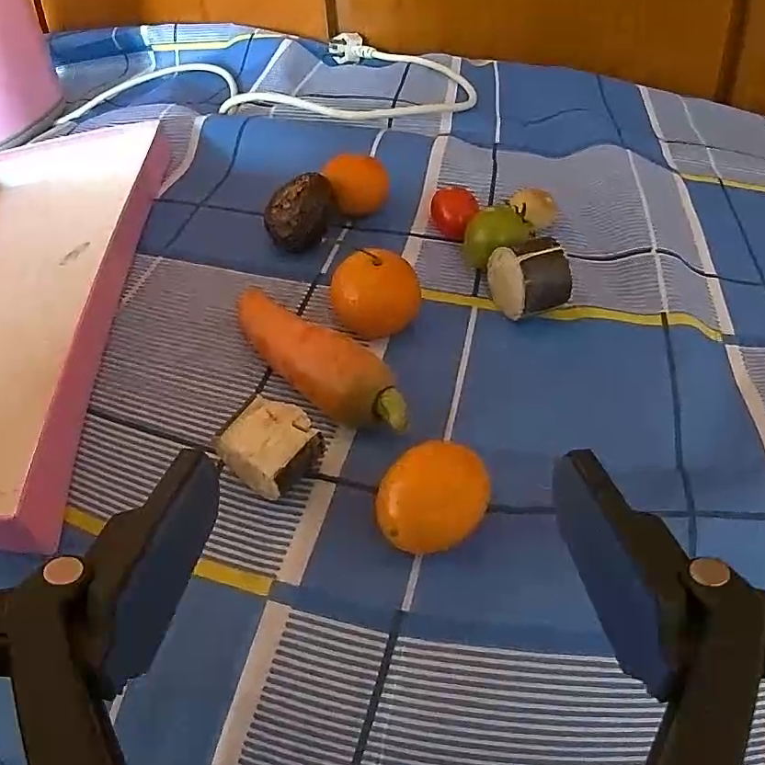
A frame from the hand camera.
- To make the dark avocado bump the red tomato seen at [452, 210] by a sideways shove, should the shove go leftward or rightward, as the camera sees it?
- rightward
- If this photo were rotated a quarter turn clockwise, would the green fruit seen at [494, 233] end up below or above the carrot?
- below
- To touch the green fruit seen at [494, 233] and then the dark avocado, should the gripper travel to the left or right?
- left
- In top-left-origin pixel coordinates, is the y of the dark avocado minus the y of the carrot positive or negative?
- negative
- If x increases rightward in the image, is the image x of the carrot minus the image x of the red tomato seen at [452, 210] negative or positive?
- negative
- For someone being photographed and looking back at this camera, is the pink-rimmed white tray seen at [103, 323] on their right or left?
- right
